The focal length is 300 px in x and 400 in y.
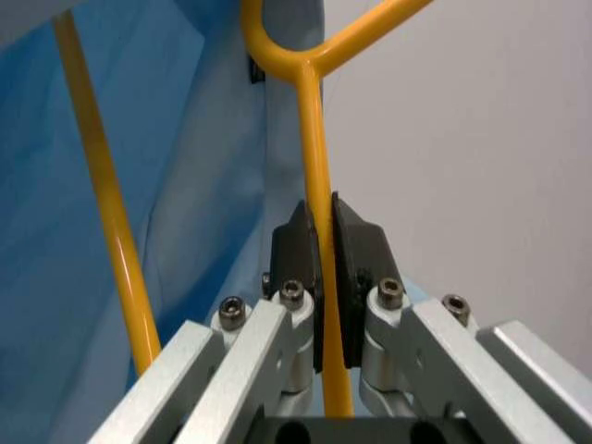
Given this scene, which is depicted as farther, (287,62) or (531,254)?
(531,254)

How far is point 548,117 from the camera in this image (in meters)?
0.569

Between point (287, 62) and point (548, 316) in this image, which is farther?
point (548, 316)

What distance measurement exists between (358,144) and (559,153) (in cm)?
37.6

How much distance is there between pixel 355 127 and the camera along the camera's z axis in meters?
0.645

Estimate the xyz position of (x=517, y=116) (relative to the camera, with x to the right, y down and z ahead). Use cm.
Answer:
(44.0, -15.9, 58.1)

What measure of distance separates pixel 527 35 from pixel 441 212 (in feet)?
0.981

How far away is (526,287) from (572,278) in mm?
73

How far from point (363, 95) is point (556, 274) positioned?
17.75 inches

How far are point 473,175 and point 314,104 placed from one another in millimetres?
576

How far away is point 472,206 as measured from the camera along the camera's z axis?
595mm

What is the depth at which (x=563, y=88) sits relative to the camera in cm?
56.4

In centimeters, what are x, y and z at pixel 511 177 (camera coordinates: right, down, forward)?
(42.7, -6.9, 57.8)

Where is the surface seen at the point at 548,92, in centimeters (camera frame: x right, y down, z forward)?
(49.2, -18.9, 56.9)

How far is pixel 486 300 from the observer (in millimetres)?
593

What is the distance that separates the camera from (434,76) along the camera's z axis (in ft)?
2.005

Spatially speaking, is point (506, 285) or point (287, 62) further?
point (506, 285)

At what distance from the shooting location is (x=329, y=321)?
12.0 centimetres

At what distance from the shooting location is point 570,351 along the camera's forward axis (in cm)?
55.5

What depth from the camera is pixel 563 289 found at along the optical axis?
21.97 inches

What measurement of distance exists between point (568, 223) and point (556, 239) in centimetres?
2.9
